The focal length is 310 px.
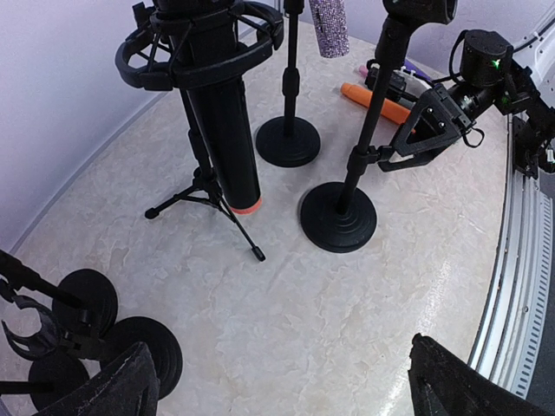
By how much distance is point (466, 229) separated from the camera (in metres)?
0.438

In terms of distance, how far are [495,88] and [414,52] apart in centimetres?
51.7

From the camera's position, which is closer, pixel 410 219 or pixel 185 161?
pixel 410 219

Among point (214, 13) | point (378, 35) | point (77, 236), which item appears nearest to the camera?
point (214, 13)

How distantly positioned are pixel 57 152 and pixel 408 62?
0.776 m

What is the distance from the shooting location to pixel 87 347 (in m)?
0.201

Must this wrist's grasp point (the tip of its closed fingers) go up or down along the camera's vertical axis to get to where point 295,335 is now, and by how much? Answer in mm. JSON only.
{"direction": "down", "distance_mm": 107}

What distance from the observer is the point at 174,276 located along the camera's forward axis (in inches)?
15.61

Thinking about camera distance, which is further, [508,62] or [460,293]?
[460,293]

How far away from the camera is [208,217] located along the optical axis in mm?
444

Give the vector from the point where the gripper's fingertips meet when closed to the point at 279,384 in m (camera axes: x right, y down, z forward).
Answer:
(0.000, 0.160, 0.234)

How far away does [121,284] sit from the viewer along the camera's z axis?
0.386 meters

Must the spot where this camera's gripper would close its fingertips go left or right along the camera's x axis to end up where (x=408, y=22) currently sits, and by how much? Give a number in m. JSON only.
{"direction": "right", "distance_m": 0.090}

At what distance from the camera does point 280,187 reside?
1.551 feet

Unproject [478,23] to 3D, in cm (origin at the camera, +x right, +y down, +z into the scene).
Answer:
(51.1, -47.3, 56.6)

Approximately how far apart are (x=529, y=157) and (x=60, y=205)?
943mm

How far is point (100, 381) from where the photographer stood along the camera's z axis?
0.065 m

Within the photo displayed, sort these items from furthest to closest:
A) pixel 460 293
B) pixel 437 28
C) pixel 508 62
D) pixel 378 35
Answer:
pixel 378 35, pixel 437 28, pixel 460 293, pixel 508 62

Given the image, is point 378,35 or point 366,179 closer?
point 366,179

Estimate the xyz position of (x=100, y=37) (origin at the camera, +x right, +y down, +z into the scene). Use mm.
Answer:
(-307, -295, 409)

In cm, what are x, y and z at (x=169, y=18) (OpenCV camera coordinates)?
(-5.5, -9.7, 12.9)

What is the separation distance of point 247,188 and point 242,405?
259 mm

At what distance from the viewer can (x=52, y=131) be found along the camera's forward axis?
416mm

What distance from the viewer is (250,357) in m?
0.345

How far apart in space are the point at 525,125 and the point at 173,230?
2.436 feet

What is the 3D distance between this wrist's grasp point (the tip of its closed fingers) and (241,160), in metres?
0.163

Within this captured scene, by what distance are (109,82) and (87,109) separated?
66 mm
